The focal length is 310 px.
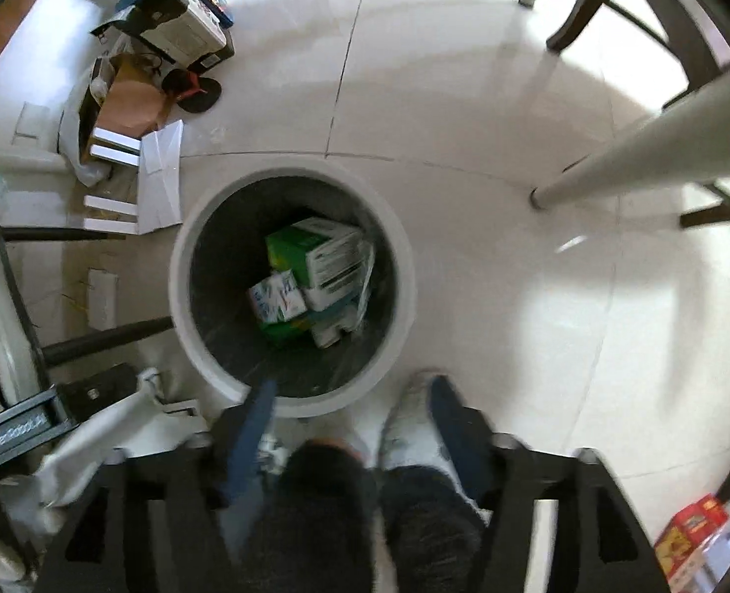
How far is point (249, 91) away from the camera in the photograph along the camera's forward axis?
1.743 feet

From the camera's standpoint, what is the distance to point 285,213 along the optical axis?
369 mm

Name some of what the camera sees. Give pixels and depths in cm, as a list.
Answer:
- trash bin [182,283]: 29.8 cm
- milk carton [277,302]: 35.6 cm

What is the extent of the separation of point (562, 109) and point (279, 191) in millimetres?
588

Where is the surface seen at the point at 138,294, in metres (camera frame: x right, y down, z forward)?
(-0.566, -0.008, 0.613)

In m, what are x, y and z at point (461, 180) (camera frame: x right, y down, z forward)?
(0.173, -0.205, 0.496)

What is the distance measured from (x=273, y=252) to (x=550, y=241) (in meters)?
0.472

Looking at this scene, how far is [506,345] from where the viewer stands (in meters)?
0.512

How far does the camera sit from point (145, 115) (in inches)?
20.12

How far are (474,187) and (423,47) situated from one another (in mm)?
332

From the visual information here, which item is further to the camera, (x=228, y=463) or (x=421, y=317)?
(x=421, y=317)

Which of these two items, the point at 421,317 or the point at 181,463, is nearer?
the point at 181,463

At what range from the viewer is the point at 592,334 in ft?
1.586

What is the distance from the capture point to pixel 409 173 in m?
0.507

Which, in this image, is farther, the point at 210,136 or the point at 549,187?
the point at 210,136

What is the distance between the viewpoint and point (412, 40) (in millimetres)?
473

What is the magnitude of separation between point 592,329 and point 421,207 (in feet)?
1.370

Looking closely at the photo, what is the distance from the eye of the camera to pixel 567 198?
371 mm
